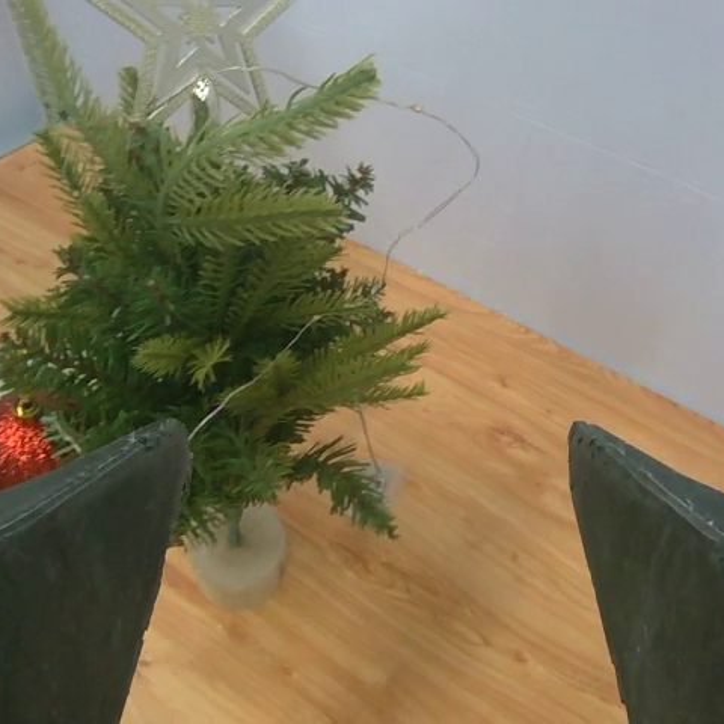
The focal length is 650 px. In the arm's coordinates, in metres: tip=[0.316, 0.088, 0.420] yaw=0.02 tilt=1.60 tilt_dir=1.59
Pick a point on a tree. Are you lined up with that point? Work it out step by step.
Tree: at (204, 315)
Going straight down, the gripper lands: below the picture
Error right in the picture ≈ -0.067 m
Error up in the picture ≈ 0.102 m
Picture right, in the arm's axes = (cos(yaw), sin(yaw)) = (cos(0.02), sin(0.02)) = (1.000, 0.020)
Picture up, in the arm's axes = (-sin(yaw), cos(yaw)) = (-0.020, 1.000)
Move = error right × picture right + error up × picture up = -0.067 × (1.000, 0.020) + 0.102 × (-0.020, 1.000) = (-0.069, 0.101) m
Target = tip + move = (0.316, 0.088) + (-0.069, 0.101) = (0.247, 0.189) m
Length of the move = √((-0.069)² + 0.101²) = 0.122 m
Lined up (within 0.02 m)? 0.122 ≥ 0.02, so no
